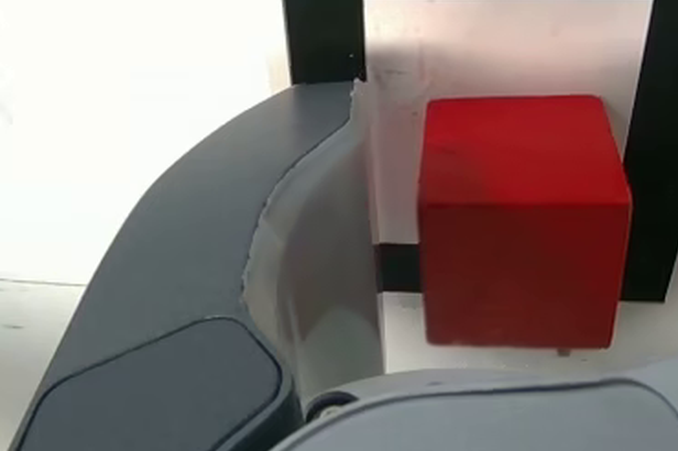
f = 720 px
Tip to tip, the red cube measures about 5.4 centimetres.
